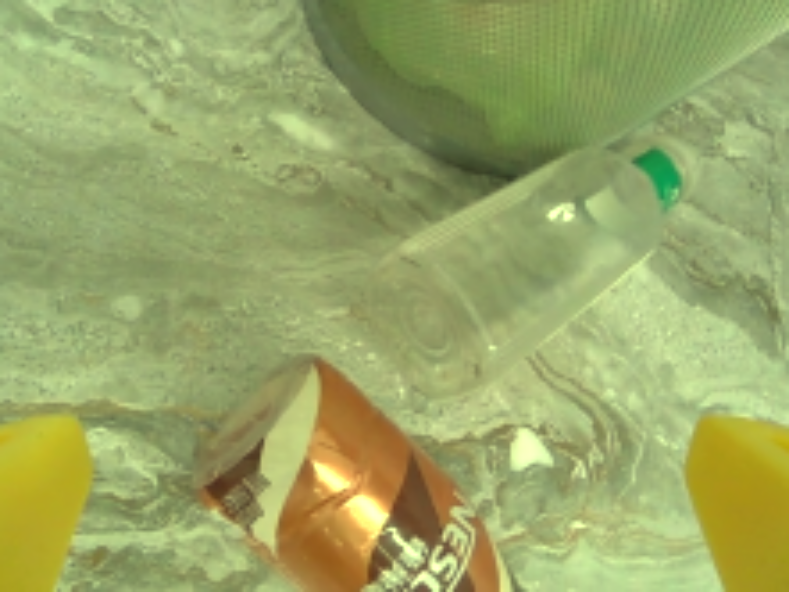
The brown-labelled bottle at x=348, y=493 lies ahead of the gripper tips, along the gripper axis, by fifty-two millimetres.
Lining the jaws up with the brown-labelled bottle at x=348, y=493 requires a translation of ten millimetres to the left and seventy-one millimetres down.
